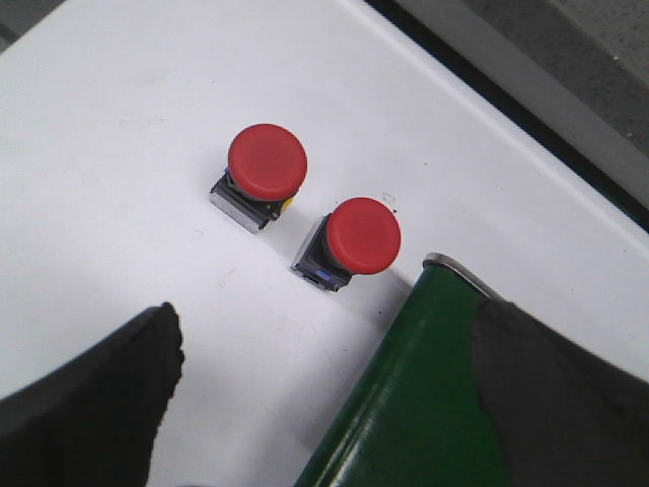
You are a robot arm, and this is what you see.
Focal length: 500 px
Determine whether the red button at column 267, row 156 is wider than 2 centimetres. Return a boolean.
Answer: true
